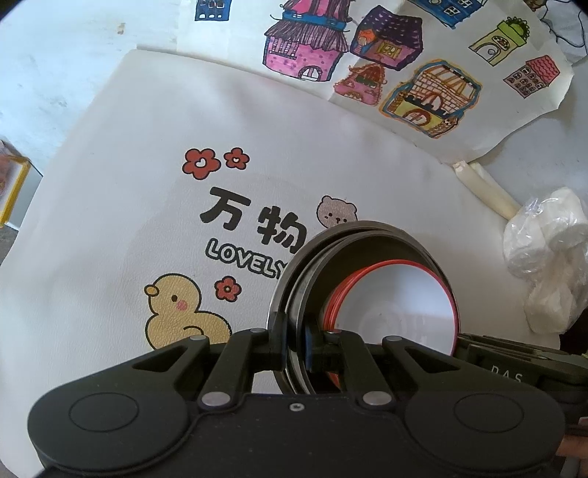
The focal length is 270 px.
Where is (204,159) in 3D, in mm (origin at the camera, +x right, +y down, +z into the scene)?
(-81, -81, 218)

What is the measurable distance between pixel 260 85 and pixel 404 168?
18.5 cm

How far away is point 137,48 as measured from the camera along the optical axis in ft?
0.719

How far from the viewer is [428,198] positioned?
0.934 ft

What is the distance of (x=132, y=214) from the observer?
190 mm

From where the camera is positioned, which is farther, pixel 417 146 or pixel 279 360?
pixel 417 146

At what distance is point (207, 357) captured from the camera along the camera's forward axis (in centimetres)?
8.8

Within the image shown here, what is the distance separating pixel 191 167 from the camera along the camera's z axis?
8.38 inches

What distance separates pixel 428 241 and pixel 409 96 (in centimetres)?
15.9

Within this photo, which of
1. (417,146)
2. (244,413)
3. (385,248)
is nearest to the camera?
(244,413)

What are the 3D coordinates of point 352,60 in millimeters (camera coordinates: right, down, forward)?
(54, -191, 220)

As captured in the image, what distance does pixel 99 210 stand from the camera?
0.181 metres

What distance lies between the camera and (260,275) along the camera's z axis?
0.691ft

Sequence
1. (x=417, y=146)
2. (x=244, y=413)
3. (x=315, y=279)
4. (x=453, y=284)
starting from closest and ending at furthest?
(x=244, y=413)
(x=315, y=279)
(x=453, y=284)
(x=417, y=146)

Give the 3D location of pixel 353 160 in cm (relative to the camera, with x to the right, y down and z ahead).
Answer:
(5.7, -9.4, 26.4)

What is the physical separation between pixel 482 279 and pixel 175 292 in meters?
0.337

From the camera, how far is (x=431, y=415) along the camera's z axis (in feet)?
0.159

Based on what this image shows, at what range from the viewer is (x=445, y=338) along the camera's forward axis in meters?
0.158

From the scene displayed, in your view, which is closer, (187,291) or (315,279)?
(315,279)

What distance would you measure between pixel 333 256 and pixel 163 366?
0.107 meters

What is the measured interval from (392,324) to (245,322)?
106mm

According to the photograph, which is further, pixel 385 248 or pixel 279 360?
pixel 385 248

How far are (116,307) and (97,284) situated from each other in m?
0.025
